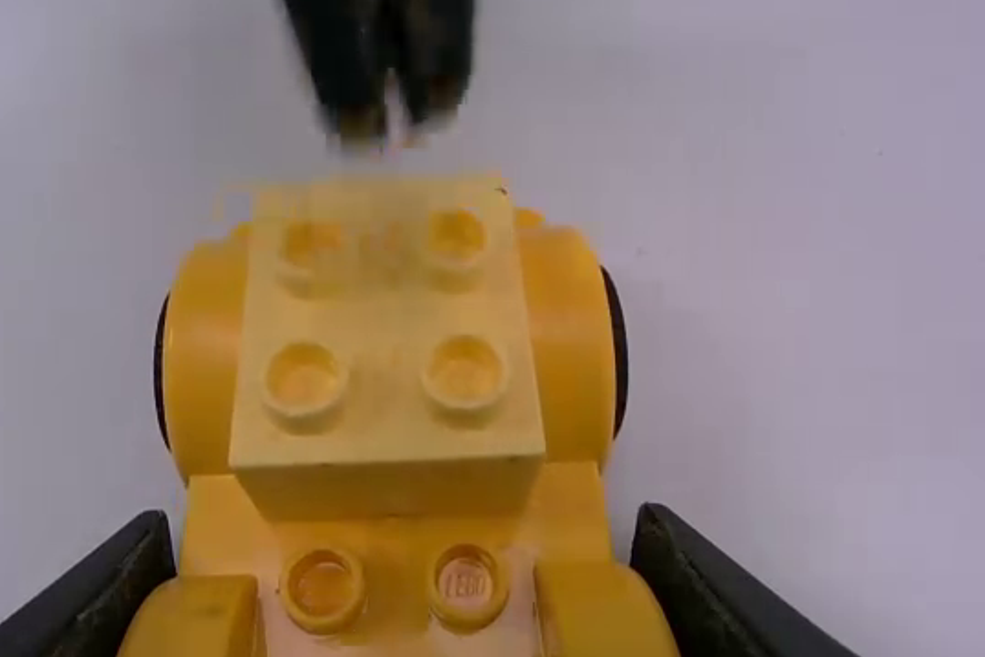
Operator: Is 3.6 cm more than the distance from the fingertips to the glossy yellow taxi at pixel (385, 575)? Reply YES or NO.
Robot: YES
